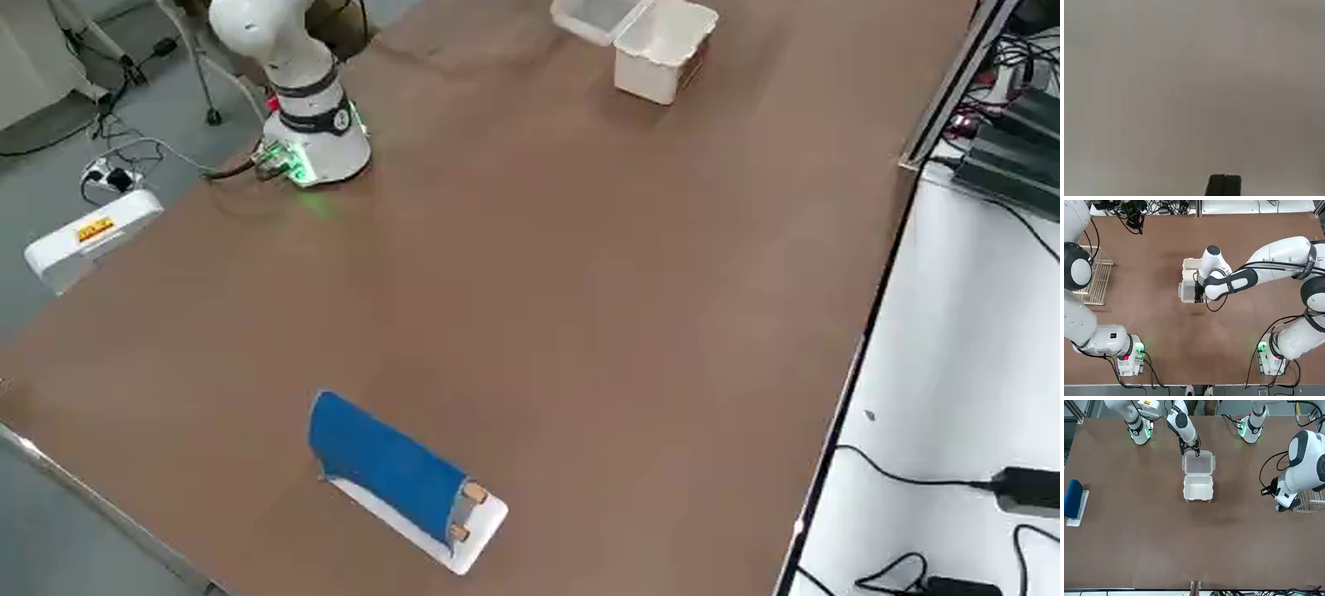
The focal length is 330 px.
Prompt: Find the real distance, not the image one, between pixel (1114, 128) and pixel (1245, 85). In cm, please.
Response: Around 19.7 centimeters.

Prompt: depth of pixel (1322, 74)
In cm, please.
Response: Around 43.2 centimeters.

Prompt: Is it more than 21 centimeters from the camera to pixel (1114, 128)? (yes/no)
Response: yes

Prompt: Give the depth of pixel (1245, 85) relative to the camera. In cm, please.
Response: It's 44.9 centimeters away.

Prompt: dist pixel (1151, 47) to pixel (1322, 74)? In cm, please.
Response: Just about 23.2 centimeters.

